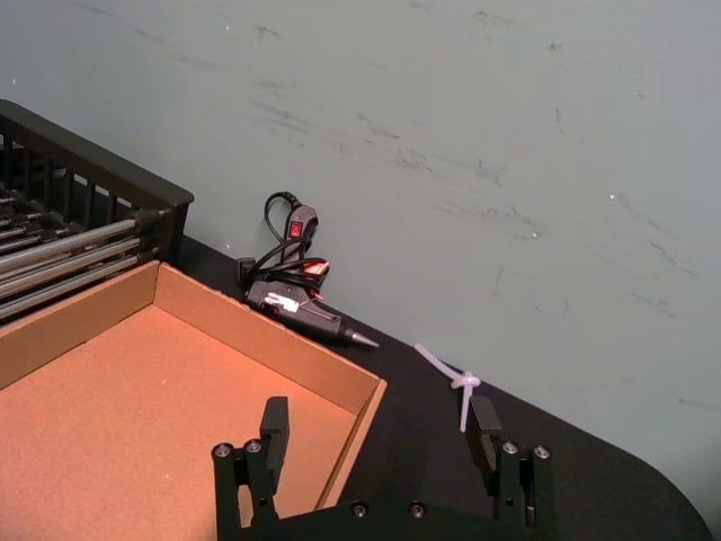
Looking at the point at x=296, y=479 and the point at x=535, y=184, what sits nearer the lens is the point at x=296, y=479.
The estimated depth of the point at x=475, y=55 from the camera is 0.331 metres.
The point at x=593, y=178 appears at a camera distance of 0.335 metres.
The point at x=628, y=454 is at a depth of 0.406 metres.
In the depth comparison of the point at x=184, y=70 and the point at x=616, y=73, the closer one is the point at x=616, y=73.
